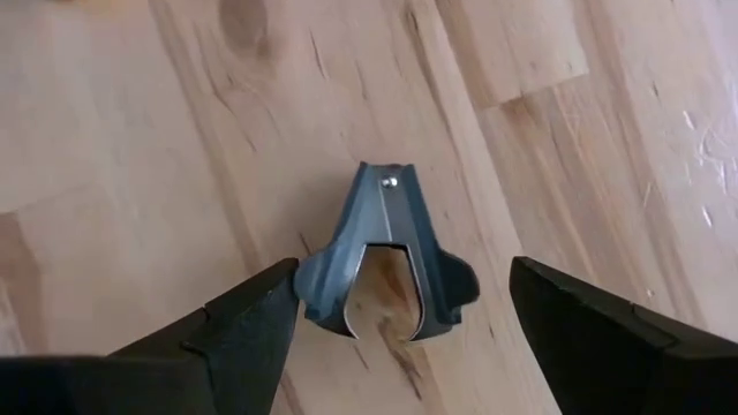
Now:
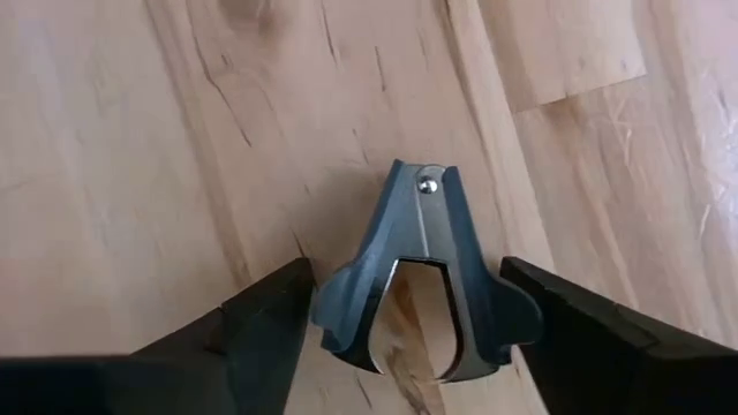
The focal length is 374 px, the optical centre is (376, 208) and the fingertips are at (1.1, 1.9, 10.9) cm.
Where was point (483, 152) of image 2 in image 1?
[452, 145]
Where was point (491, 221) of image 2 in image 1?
[462, 203]
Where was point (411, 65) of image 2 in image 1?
[386, 75]
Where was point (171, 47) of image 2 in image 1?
[185, 73]
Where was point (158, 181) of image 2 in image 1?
[179, 185]
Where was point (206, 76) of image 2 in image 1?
[216, 95]
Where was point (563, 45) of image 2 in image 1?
[516, 52]
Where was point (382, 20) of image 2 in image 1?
[360, 38]
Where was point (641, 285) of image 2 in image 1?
[594, 253]
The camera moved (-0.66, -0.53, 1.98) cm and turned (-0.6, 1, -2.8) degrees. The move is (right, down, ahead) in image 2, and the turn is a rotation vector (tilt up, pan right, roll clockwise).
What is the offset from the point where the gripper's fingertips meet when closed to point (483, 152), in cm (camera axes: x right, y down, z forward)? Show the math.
Same point in image 1: (452, 145)
Lens distortion: small
Corrected for the turn = (452, 145) rotated by (0.6, -1, 2.8) degrees = (448, 145)
Disparity in x = 448 - 483 = -35 px
Pixels from centre = 448 - 376 = 72 px
Depth = (focal length * move right - pixels from centre * move ahead) / disparity = (374 * (-0.66) - 72 * 1.98) / (-35) = (-246.84 - 142.56) / (-35) = -389.4 / (-35) = 11.1 cm
Right of the camera = (x - centre x) * depth / focal length = (483 - 376) * 11.1 / 374 = 3.2 cm
Down from the camera = (y - centre y) * depth / focal length = (152 - 208) * 11.1 / 374 = -1.7 cm
From the fingertips = (right, down, depth) - fingertips = (3.2, -1.7, 11.1) - (1.1, 1.9, 10.9) = (2.1, -3.6, 0.2) cm
Would the fingertips close on that exact spot? no
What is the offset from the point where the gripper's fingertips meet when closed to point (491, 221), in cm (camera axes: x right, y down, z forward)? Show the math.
Same point in image 1: (462, 203)
Lens distortion: small
Corrected for the turn = (462, 203) rotated by (0.6, -1, 2.8) degrees = (455, 203)
Disparity in x = 455 - 491 = -36 px
Pixels from centre = 455 - 376 = 79 px
Depth = (focal length * move right - pixels from centre * move ahead) / disparity = (374 * (-0.66) - 79 * 1.98) / (-36) = (-246.84 - 156.42) / (-36) = -403.26 / (-36) = 11.2 cm
Right of the camera = (x - centre x) * depth / focal length = (491 - 376) * 11.2 / 374 = 3.4 cm
Down from the camera = (y - centre y) * depth / focal length = (221 - 208) * 11.2 / 374 = 0.4 cm
From the fingertips = (right, down, depth) - fingertips = (3.4, 0.4, 11.2) - (1.1, 1.9, 10.9) = (2.3, -1.5, 0.3) cm
Would the fingertips close on that exact spot? maybe
